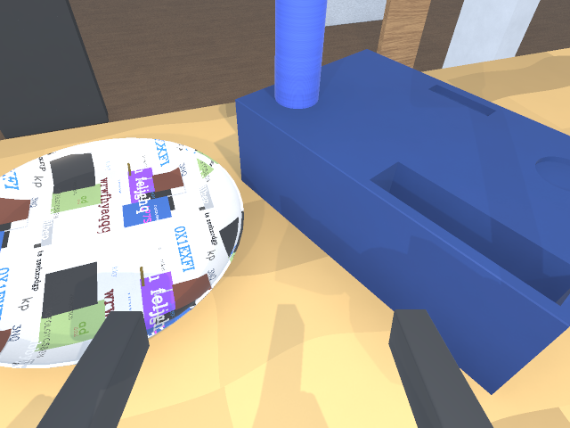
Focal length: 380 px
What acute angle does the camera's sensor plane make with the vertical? approximately 46°
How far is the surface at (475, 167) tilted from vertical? approximately 90°
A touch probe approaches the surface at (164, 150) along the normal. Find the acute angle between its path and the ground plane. approximately 47°
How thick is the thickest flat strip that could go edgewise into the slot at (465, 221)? approximately 2 cm
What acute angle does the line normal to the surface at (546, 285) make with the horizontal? approximately 0°
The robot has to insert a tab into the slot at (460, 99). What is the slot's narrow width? approximately 1 cm
